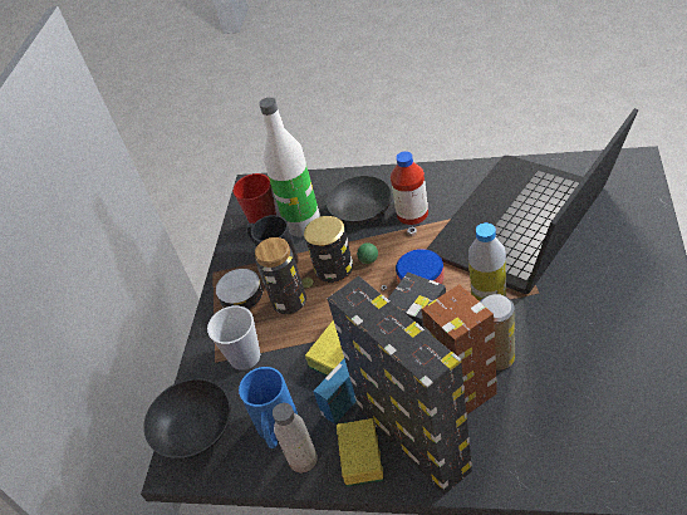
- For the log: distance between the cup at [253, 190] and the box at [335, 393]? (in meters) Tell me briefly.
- Close to 0.53 metres.
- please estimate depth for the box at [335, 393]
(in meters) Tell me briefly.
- 1.15 metres from the camera.
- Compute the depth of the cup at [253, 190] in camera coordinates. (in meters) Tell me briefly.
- 1.51 metres or so.
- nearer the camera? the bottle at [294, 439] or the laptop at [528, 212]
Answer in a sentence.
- I'd say the bottle.
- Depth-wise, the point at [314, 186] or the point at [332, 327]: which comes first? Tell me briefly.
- The point at [332, 327], I think.
